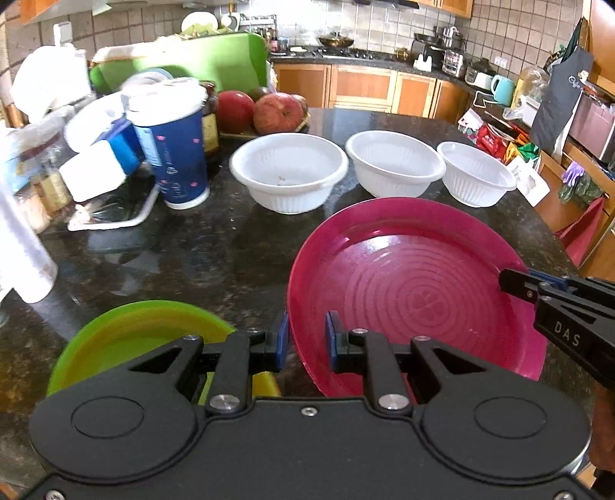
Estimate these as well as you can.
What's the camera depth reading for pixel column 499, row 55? 1.65 m
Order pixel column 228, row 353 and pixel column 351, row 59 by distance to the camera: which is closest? pixel column 228, row 353
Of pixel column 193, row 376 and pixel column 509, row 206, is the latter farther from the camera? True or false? true
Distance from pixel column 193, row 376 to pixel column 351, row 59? 2.61 m
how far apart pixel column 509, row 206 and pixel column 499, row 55 2.45 m
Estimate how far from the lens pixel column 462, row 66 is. 1.94 m
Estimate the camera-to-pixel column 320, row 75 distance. 2.14 m
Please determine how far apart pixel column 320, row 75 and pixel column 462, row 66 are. 1.32 m
